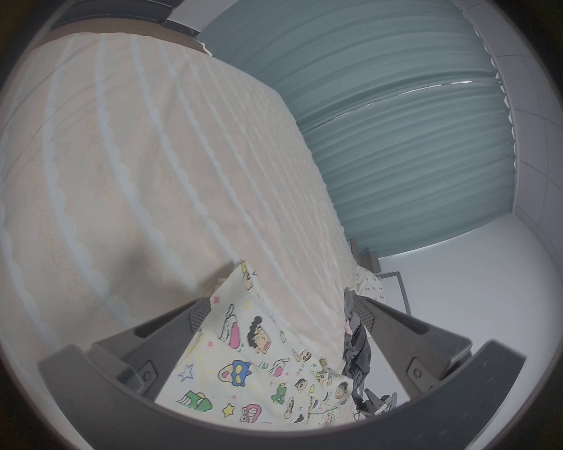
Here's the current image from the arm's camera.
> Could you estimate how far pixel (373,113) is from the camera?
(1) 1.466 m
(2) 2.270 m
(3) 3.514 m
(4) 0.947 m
4
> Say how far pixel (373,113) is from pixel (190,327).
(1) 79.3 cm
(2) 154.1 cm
2
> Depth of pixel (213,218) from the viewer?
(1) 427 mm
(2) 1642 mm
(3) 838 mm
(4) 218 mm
4
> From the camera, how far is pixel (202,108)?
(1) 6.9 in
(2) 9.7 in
2
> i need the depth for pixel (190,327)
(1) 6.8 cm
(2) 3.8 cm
1
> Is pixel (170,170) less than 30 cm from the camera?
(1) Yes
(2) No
1
